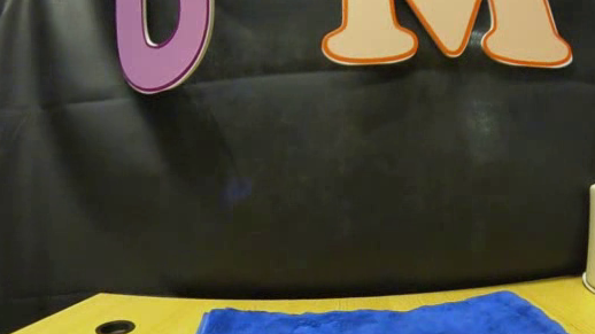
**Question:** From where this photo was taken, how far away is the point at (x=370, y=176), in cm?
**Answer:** It's about 44.8 centimeters away.

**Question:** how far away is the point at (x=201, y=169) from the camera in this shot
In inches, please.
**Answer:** I'd say 19.2 inches.

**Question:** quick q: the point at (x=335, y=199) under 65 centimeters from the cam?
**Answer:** yes

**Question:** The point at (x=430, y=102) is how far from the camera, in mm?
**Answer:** Maybe 432 millimeters.

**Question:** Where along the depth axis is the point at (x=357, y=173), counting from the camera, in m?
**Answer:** 0.451 meters, roughly.

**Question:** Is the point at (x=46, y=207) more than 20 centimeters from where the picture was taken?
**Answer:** yes

